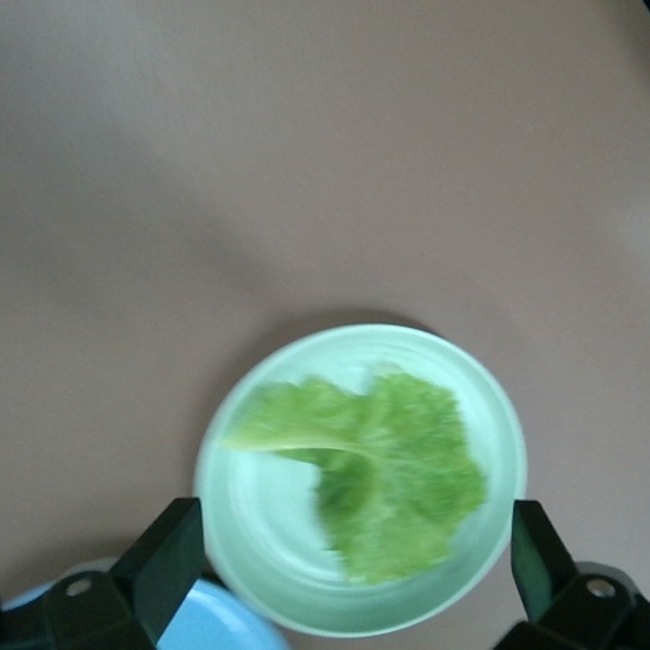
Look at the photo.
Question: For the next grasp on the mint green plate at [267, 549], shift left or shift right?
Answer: left

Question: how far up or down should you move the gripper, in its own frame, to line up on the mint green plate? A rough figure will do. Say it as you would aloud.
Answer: down: nine centimetres

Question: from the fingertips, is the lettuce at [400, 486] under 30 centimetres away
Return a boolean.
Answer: true

